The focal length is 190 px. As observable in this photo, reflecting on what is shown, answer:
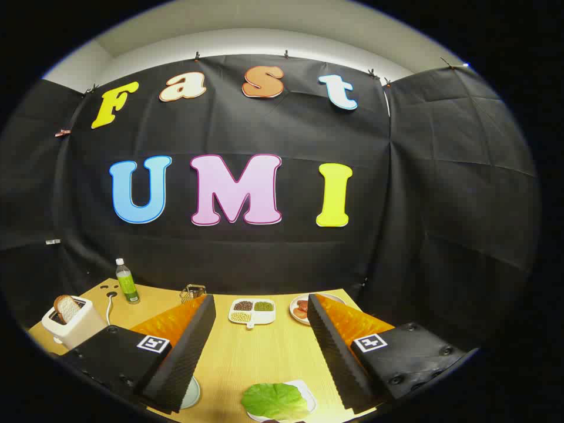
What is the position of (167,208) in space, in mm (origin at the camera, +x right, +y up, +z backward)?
(-470, 20, -693)

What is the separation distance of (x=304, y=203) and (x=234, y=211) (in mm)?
285

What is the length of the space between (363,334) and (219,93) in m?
1.00

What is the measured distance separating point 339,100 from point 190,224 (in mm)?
1003

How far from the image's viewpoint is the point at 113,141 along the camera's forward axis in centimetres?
61.5

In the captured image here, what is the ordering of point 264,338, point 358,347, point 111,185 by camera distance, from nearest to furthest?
point 358,347, point 264,338, point 111,185

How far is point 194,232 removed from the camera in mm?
718

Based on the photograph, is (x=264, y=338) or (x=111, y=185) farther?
(x=111, y=185)

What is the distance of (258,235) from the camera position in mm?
761

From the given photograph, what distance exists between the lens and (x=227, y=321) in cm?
51.1

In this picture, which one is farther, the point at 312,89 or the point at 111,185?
the point at 312,89

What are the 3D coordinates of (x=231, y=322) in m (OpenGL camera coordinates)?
(-0.156, -0.412, -0.512)

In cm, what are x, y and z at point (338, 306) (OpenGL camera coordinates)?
(4.1, -7.4, -11.4)

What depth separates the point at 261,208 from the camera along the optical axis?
755mm

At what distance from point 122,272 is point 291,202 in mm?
739

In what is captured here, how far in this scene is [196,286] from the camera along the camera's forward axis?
1.935 ft

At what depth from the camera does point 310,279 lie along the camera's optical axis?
2.665 ft

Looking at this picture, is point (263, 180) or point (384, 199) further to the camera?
point (384, 199)

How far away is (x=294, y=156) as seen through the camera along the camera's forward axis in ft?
2.54

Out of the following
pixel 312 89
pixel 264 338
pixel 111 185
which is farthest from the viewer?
pixel 312 89

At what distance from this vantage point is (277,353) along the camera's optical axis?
1.218 feet

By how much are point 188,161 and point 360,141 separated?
78.8 cm

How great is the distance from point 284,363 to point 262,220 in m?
0.58
